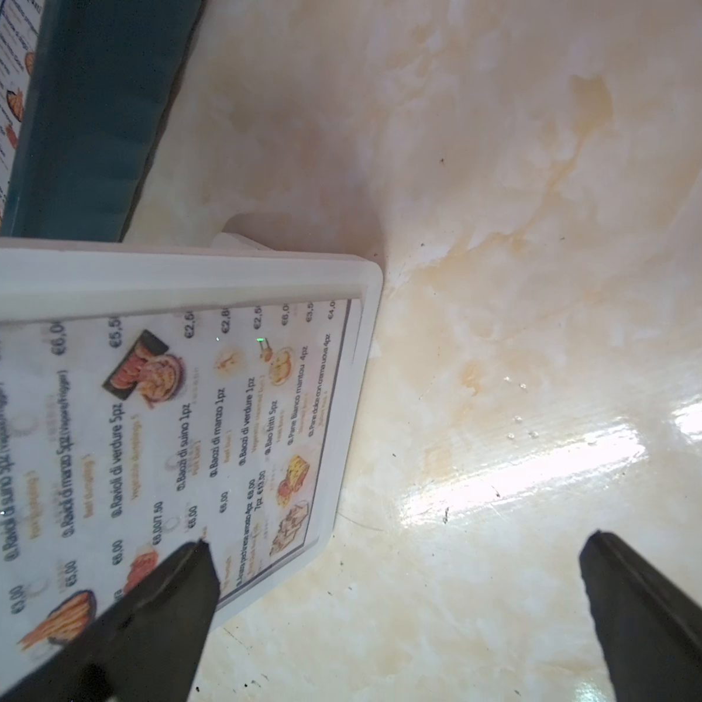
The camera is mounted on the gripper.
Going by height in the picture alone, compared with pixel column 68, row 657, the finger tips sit higher.
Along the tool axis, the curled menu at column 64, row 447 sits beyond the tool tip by 1 inch.
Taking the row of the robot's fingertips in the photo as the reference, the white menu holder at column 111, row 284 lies above it.
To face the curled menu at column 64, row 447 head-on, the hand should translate 4 inches to the left and 0 inches up.
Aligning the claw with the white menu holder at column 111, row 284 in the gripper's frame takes 3 inches to the left and 2 inches up.
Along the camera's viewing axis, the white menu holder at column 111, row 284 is 4 inches out.
